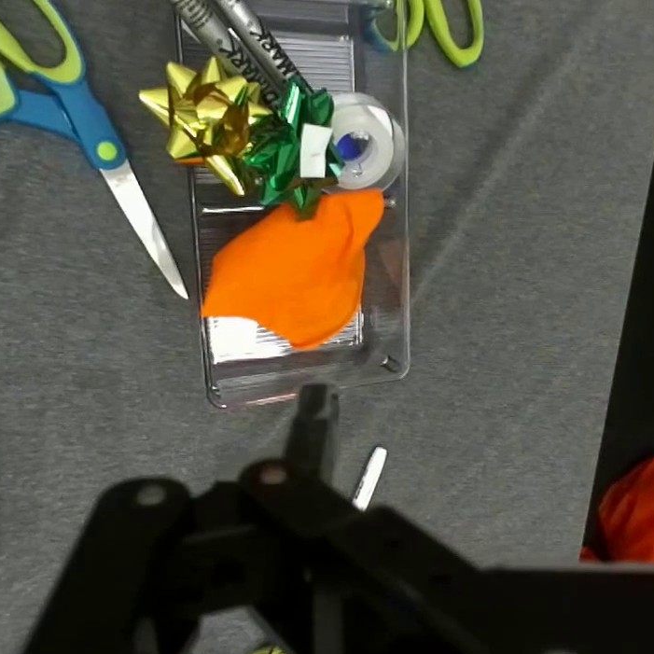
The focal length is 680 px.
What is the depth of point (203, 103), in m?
0.33
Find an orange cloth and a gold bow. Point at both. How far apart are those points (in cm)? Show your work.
Orange cloth: at (288, 269), depth ≈ 37.6 cm
Gold bow: at (209, 108), depth ≈ 32.8 cm
Offset in the image plane ≈ 7.8 cm
Depth offset = 37.6 - 32.8 = 4.8 cm
Distance = √(offset in the image plane² + depth offset²) = √(7.8² + 4.8²) = 9.2 cm
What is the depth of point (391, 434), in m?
0.51
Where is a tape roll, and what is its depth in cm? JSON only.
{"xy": [367, 132], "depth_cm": 38.6}
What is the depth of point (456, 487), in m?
0.54
